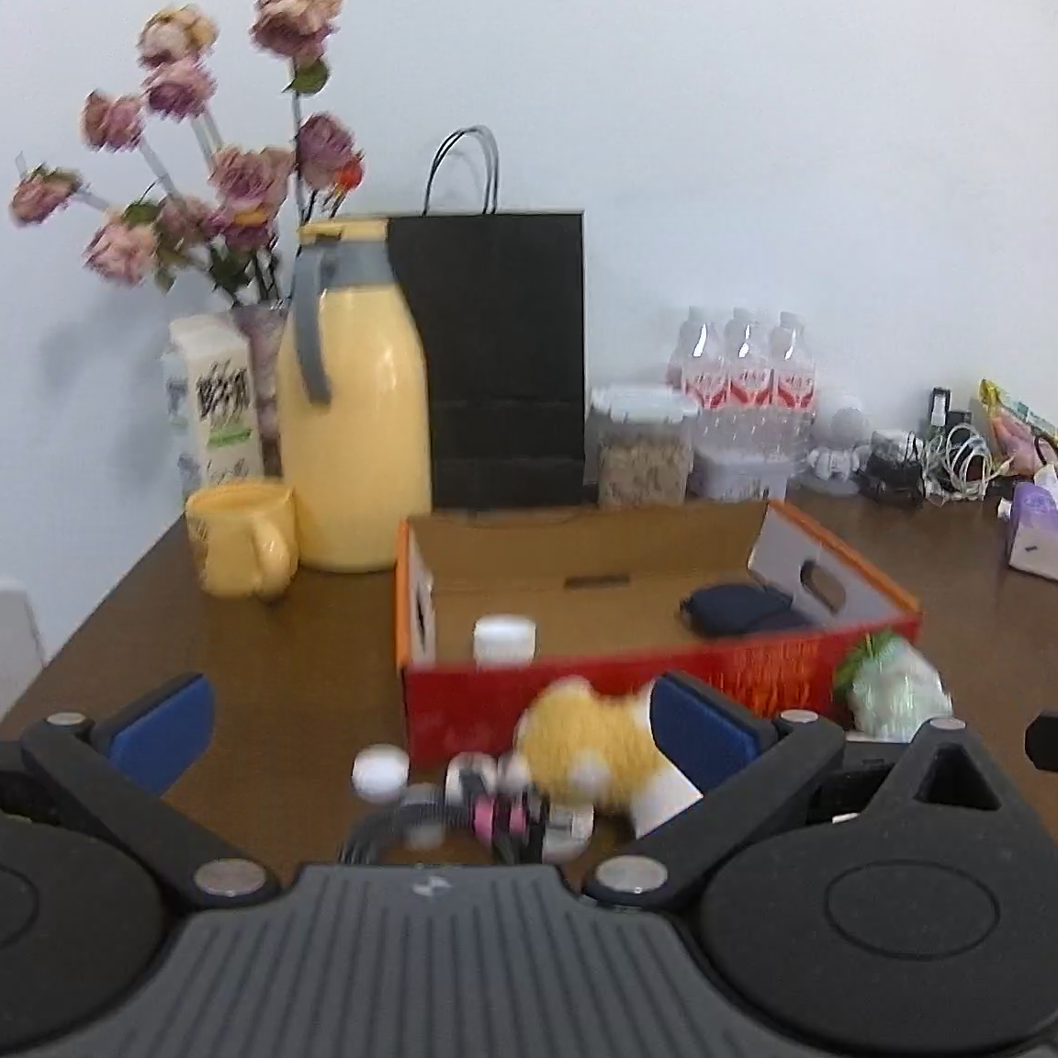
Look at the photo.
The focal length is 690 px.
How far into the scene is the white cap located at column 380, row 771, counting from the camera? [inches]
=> approximately 13.7 in
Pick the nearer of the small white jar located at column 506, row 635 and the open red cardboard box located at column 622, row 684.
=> the open red cardboard box
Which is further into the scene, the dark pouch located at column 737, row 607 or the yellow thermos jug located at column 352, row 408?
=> the yellow thermos jug
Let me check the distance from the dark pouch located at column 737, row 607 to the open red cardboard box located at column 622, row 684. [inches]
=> approximately 6.9 in
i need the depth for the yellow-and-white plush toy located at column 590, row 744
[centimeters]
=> approximately 30.1 cm
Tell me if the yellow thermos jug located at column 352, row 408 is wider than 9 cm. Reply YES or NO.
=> YES
